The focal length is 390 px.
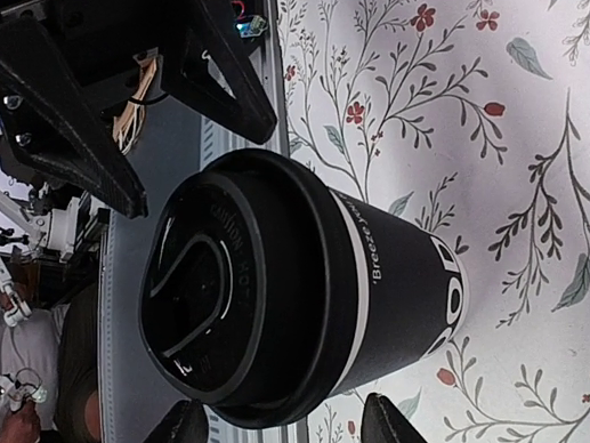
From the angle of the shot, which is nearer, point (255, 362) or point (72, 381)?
point (255, 362)

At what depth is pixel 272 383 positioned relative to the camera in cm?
9.2

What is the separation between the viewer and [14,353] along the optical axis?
32.15 inches

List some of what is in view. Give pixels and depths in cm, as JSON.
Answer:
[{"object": "lid", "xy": [217, 289], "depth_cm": 10.4}]

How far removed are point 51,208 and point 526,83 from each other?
104.4cm

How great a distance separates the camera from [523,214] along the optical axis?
155 mm

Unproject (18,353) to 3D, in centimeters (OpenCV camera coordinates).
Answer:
(-73.9, 36.0, 82.3)

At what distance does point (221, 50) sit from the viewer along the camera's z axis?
14.0 centimetres

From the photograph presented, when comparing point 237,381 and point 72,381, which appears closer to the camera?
point 237,381

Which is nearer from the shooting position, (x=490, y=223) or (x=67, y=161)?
(x=67, y=161)

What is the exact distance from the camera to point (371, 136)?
0.760ft

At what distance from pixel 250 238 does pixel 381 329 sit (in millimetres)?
47

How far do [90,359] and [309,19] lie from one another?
3.132 feet

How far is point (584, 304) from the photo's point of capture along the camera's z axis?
4.99 inches

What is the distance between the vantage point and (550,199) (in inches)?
5.73

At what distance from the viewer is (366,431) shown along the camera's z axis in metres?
0.092

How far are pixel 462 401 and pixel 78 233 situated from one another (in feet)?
3.052

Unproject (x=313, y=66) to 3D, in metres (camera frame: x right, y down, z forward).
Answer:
(0.015, -0.120, 0.286)
